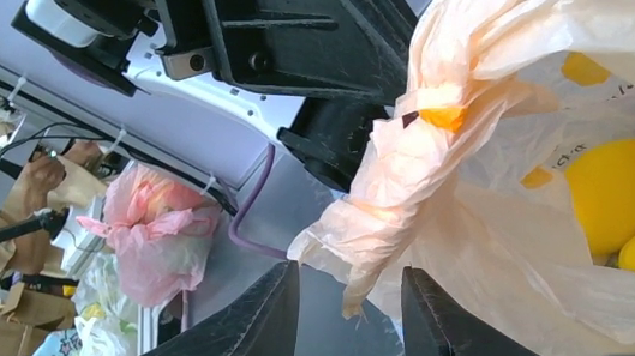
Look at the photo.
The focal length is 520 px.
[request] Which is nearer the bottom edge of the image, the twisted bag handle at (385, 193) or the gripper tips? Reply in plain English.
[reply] The gripper tips are nearer the bottom of the image than the twisted bag handle at (385, 193).
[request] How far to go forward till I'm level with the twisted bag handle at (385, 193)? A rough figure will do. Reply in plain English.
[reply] To be level with the twisted bag handle at (385, 193), the gripper must still advance 1cm.
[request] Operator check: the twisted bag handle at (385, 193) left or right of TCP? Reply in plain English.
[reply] The twisted bag handle at (385, 193) is positioned to the gripper's right.
